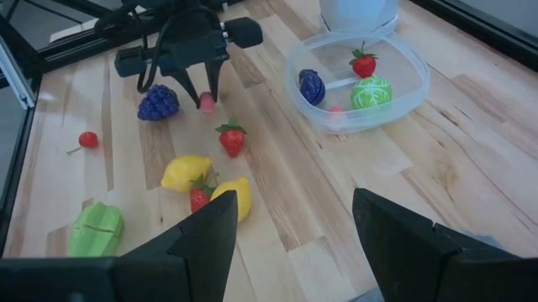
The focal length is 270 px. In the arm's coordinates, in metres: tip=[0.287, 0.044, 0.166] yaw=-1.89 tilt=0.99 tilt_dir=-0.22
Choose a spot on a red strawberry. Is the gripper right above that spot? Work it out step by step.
Red strawberry: pixel (232, 131)
Spot straight below the gripper: (309, 285)
Gap right in the picture ~ -0.083 m
Gap up in the picture ~ 0.179 m
Picture right, in the arm's axes = (cos(yaw), sin(yaw)) = (cos(-1.89), sin(-1.89)) = (-0.314, -0.949)
Picture up, in the arm's axes = (-sin(yaw), cos(yaw)) = (0.949, -0.314)
Move = gap right * picture right + gap up * picture up = -0.083 * (-0.314, -0.949) + 0.179 * (0.949, -0.314) = (0.196, 0.023) m
Target = tip + move = (0.287, 0.044) + (0.196, 0.023) = (0.483, 0.067) m
Length of the move = sqrt(0.196**2 + 0.023**2) = 0.197 m
Lined up (within 0.02 m)? 0.197 >= 0.02, so no
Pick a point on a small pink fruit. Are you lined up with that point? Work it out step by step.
Small pink fruit: pixel (206, 96)
Spot straight below the gripper: (309, 285)
Gap right in the picture ~ -0.131 m
Gap up in the picture ~ 0.256 m
Picture right, in the arm's axes = (cos(yaw), sin(yaw)) = (cos(-1.89), sin(-1.89)) = (-0.314, -0.949)
Picture up, in the arm's axes = (-sin(yaw), cos(yaw)) = (0.949, -0.314)
Move = gap right * picture right + gap up * picture up = -0.131 * (-0.314, -0.949) + 0.256 * (0.949, -0.314) = (0.284, 0.044) m
Target = tip + move = (0.287, 0.044) + (0.284, 0.044) = (0.571, 0.088) m
Length of the move = sqrt(0.284**2 + 0.044**2) = 0.287 m
Lined up (within 0.02 m)? 0.287 >= 0.02, so no
